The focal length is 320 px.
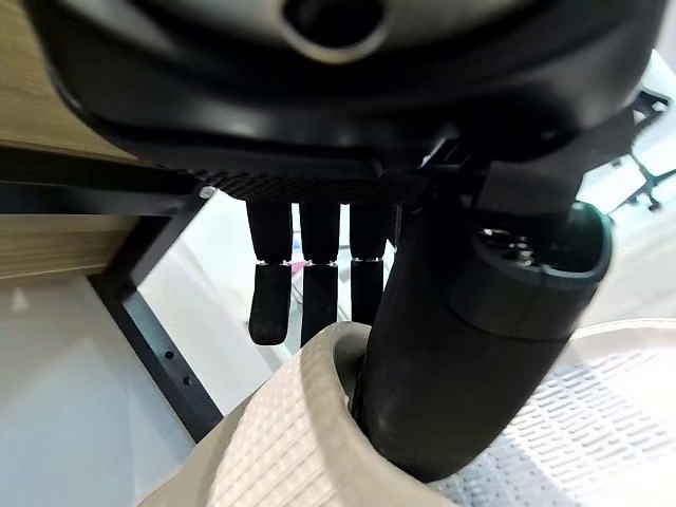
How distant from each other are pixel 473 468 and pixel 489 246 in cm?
14.5

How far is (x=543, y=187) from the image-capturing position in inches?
2.00

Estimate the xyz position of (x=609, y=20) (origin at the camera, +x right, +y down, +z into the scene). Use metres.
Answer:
(0.029, -0.028, 0.035)

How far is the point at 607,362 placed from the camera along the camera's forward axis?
0.590 feet

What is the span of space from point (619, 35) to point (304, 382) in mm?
85

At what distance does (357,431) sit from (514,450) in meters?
0.127

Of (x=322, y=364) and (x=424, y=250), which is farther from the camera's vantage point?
(x=322, y=364)

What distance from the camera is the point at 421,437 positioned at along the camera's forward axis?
7.6 centimetres

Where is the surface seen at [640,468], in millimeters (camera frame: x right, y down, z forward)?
(123, 87, 135)

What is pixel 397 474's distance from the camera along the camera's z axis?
0.072m

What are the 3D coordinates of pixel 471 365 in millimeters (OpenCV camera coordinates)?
(22, 19, 61)

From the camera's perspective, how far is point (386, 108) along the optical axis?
0.048 meters

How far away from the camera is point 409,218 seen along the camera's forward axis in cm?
6.7

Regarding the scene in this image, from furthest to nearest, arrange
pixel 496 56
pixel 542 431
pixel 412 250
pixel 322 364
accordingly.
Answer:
1. pixel 542 431
2. pixel 322 364
3. pixel 412 250
4. pixel 496 56

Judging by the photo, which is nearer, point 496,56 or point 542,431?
point 496,56

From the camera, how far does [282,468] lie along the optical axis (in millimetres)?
71

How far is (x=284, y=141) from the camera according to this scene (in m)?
0.054

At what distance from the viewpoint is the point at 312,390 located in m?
0.080

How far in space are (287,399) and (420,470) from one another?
0.040m

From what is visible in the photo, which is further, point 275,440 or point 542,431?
point 542,431

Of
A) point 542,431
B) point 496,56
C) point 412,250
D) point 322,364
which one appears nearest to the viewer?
point 496,56
